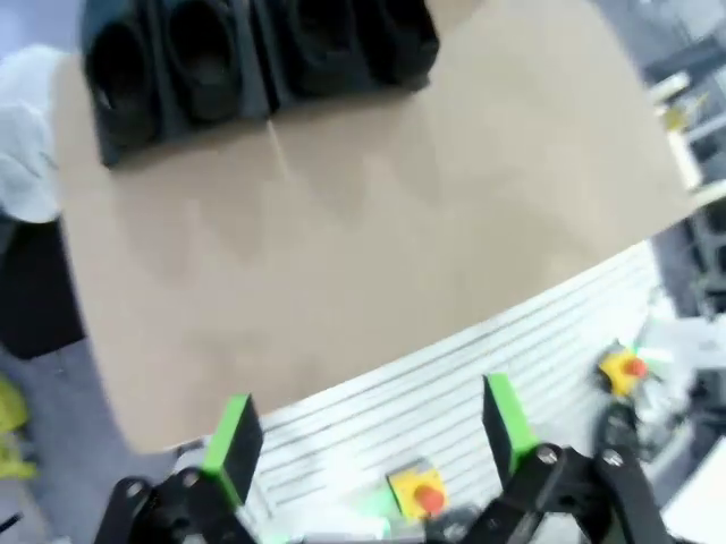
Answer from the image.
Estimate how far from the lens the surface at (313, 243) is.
It's roughly 20.1 in from the lens.
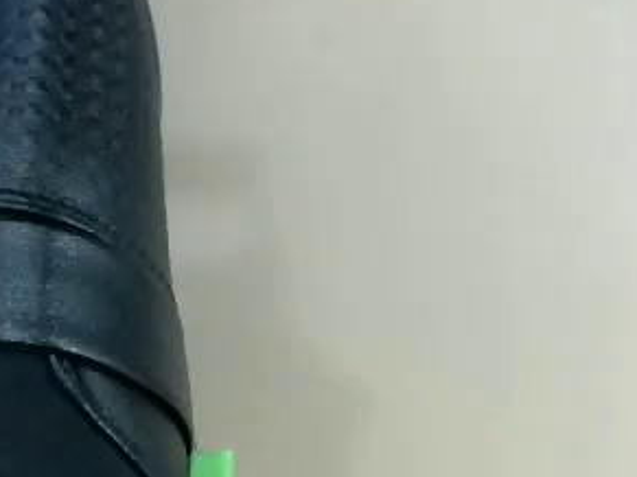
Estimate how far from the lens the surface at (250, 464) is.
It's roughly 9.7 in from the lens.
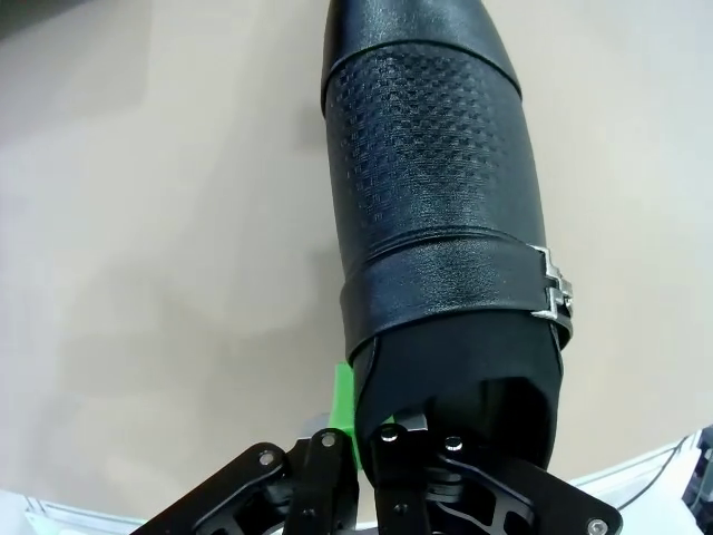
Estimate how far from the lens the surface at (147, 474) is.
It's roughly 8.6 in from the lens.
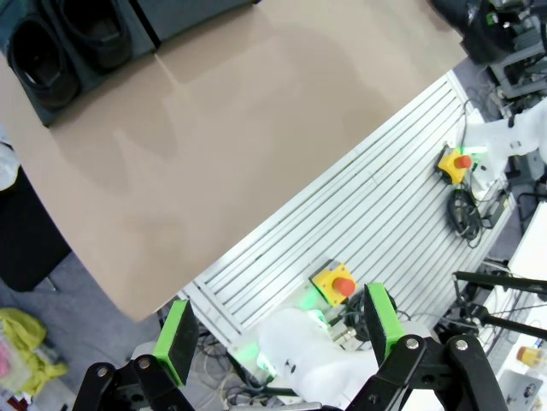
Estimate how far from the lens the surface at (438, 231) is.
It's roughly 32.5 in from the lens.
